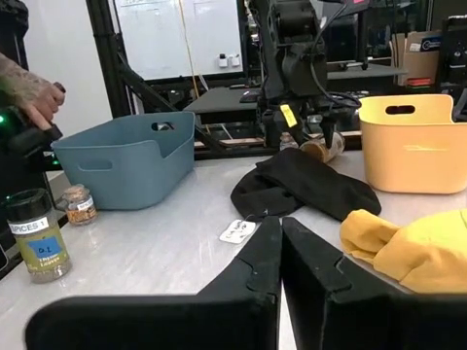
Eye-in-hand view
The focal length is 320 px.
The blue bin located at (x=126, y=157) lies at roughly 47.0 cm from the camera.
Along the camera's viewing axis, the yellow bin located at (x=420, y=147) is 46.8 cm out.
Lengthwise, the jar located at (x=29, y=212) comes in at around 10.9 cm.
